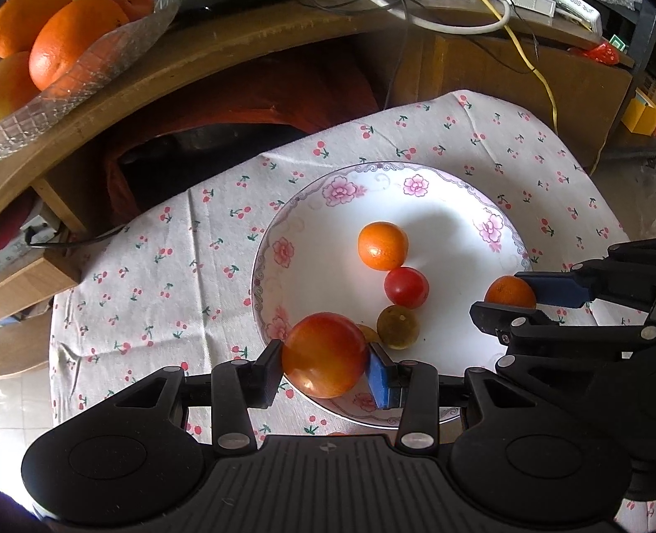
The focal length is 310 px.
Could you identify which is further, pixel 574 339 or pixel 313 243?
pixel 313 243

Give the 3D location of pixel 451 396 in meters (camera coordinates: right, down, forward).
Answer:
(0.040, 0.042, 0.090)

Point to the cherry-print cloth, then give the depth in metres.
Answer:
[161, 262], 0.248 metres

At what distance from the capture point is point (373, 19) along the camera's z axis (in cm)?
19.3

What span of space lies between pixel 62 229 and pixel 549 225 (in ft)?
1.613

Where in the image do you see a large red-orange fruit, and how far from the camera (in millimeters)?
(325, 354), 128 millimeters

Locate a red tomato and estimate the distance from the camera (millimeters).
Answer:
(406, 287), 186 millimeters

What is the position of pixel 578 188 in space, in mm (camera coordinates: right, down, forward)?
(260, -83, 238)

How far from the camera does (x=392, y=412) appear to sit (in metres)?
0.155

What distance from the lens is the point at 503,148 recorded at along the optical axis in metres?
0.266

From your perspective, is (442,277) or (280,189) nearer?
(442,277)

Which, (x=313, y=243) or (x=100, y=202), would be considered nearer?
(x=313, y=243)

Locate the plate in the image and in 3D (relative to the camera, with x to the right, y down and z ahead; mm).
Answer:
[420, 179], at (71, -67, 225)

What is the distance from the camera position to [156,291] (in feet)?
0.768

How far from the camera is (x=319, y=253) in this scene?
22.4 cm

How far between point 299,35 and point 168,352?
26.0 cm

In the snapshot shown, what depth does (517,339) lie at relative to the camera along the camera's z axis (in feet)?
0.353

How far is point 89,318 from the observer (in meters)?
0.227

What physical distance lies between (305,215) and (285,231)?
2.0 centimetres

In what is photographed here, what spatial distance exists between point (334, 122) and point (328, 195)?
0.165 meters

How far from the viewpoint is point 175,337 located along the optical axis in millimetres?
213
